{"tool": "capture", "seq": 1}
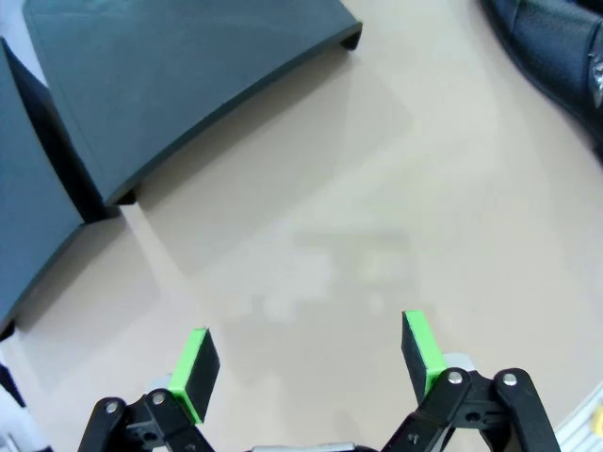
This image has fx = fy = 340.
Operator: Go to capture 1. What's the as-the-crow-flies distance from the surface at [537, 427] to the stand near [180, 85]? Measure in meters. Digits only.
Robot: 0.249
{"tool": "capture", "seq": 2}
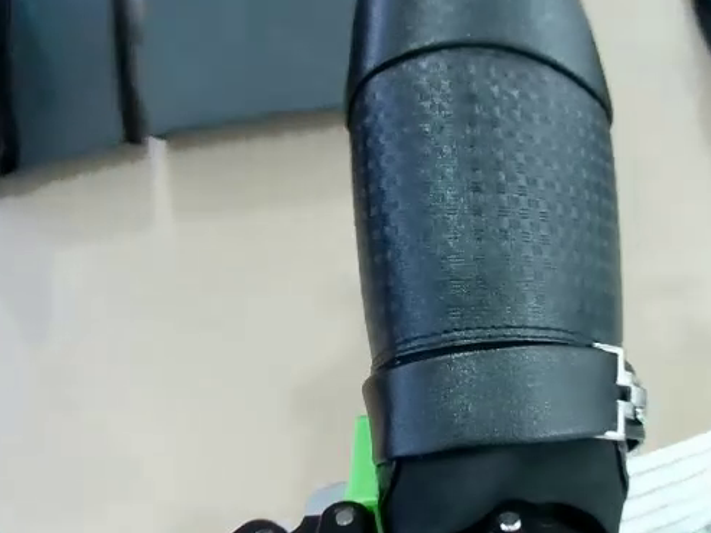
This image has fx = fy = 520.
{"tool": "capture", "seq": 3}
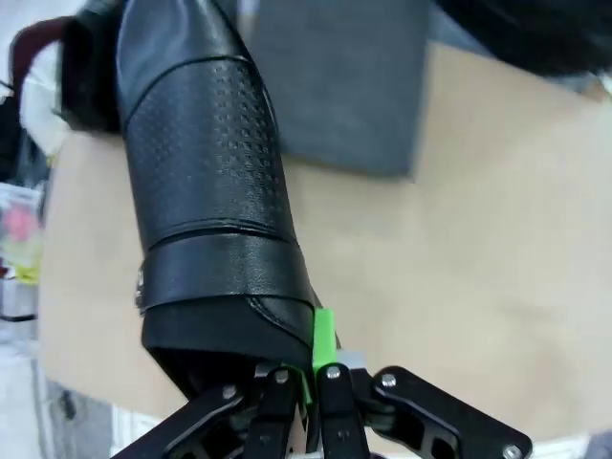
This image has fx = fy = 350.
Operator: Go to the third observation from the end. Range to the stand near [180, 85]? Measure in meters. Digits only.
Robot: 0.201
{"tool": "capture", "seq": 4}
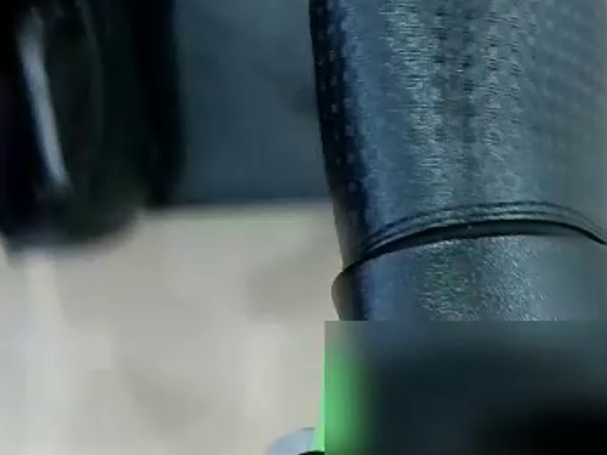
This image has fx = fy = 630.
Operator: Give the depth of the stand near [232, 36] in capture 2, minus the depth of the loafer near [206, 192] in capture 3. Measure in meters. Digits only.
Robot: 0.285
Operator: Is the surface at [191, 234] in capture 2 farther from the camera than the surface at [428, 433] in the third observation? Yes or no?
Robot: yes
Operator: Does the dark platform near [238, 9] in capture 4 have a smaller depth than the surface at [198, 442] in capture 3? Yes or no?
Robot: no
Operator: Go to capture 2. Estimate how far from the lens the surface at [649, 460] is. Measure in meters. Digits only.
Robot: 0.577
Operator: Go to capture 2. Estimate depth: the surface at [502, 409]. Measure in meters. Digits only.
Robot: 0.095
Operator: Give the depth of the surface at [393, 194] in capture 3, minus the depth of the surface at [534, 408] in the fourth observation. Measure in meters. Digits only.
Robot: 0.340
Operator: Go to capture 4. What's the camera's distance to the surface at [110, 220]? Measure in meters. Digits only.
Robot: 0.250
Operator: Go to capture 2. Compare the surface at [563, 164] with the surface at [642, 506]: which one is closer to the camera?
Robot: surface at [563, 164]
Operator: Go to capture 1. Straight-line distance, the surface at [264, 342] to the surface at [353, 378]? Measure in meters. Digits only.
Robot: 0.072
